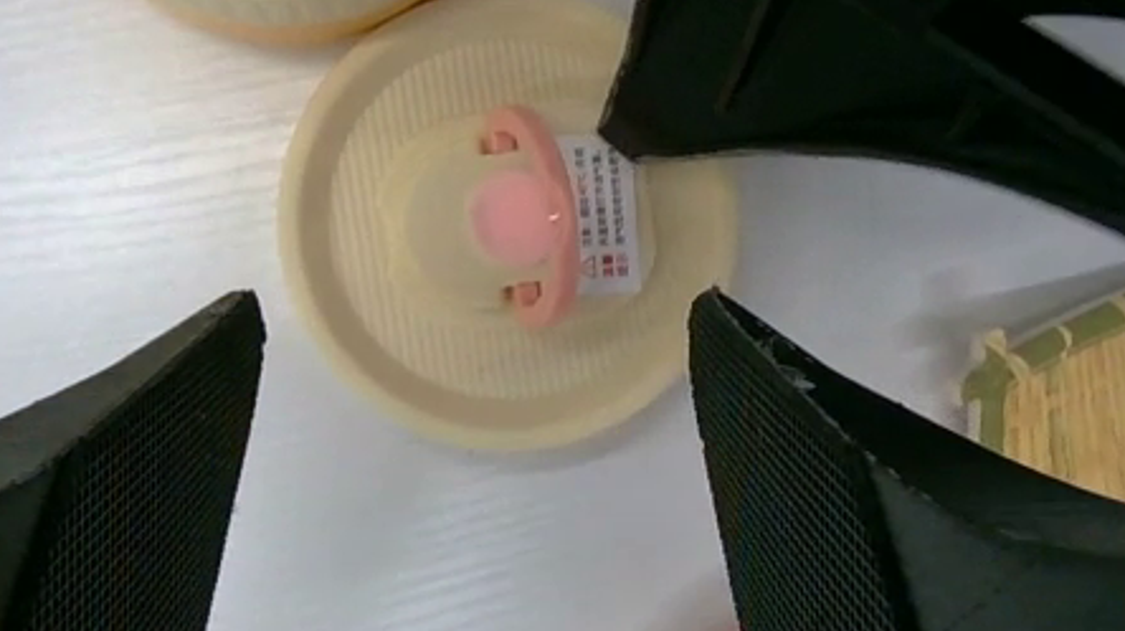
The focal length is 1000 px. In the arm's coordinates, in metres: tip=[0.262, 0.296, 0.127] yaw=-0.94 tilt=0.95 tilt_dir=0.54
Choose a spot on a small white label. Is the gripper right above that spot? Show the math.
Small white label: pixel (604, 176)
Spot straight below the gripper: (421, 291)
Error right in the picture ~ 0.044 m
Error up in the picture ~ 0.030 m
Picture right, in the arm's axes = (cos(yaw), sin(yaw)) = (cos(-0.94), sin(-0.94)) = (0.590, -0.808)
Picture up, in the arm's axes = (-sin(yaw), cos(yaw)) = (0.808, 0.590)
Move = error right * picture right + error up * picture up = 0.044 * (0.590, -0.808) + 0.030 * (0.808, 0.590) = (0.050, -0.018) m
New position = tip + move = (0.262, 0.296) + (0.050, -0.018) = (0.312, 0.278) m
Distance to move = sqrt(0.050**2 + (-0.018)**2) = 0.053 m
Lined up (within 0.02 m)? 0.053 >= 0.02, so no
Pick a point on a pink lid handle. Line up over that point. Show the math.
Pink lid handle: pixel (525, 219)
Spot straight below the gripper: (421, 291)
Error right in the picture ~ 0.025 m
Error up in the picture ~ 0.019 m
Picture right, in the arm's axes = (cos(yaw), sin(yaw)) = (cos(-0.94), sin(-0.94)) = (0.590, -0.808)
Picture up, in the arm's axes = (-sin(yaw), cos(yaw)) = (0.808, 0.590)
Move = error right * picture right + error up * picture up = 0.025 * (0.590, -0.808) + 0.019 * (0.808, 0.590) = (0.030, -0.009) m
New position = tip + move = (0.262, 0.296) + (0.030, -0.009) = (0.292, 0.287) m
Distance to move = sqrt(0.030**2 + (-0.009)**2) = 0.031 m
Lined up already (within 0.02 m)? 0.031 >= 0.02, so no
